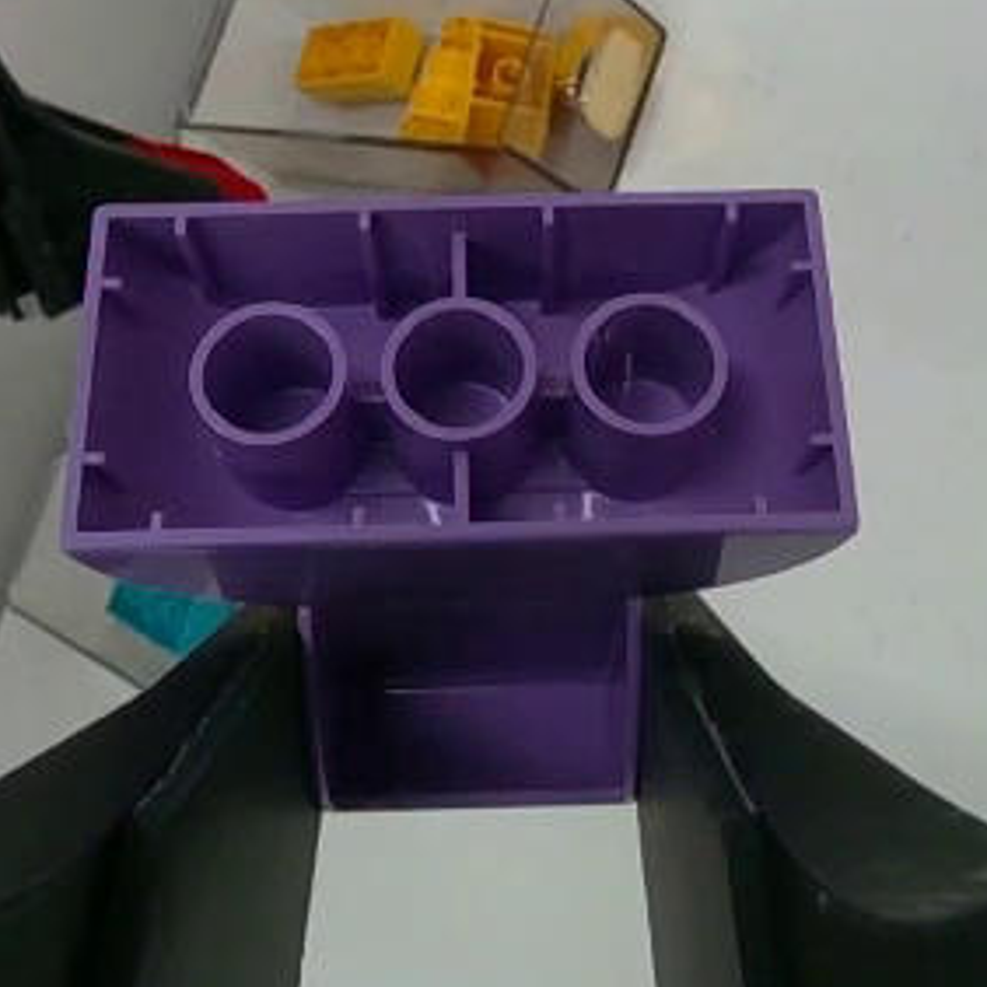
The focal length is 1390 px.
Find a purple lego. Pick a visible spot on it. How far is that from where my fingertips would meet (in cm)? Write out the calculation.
Where the fingertips would meet: pixel (483, 599), depth ≈ 14.9 cm
Purple lego: pixel (481, 425), depth ≈ 11.2 cm
Ahead = object depth - fingertip depth = 11.2 - 14.9 = -3.7 cm
Right of the fingertips ≈ 0.1 cm
Down from the fingertips ≈ -1.9 cm
Straight-line distance = √(ahead² + right² + down²) = √((-3.7)² + 0.1² + (-1.9)²) = 4.2 cm
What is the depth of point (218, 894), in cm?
9.2
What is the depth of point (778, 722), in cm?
9.9
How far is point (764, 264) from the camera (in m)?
0.12
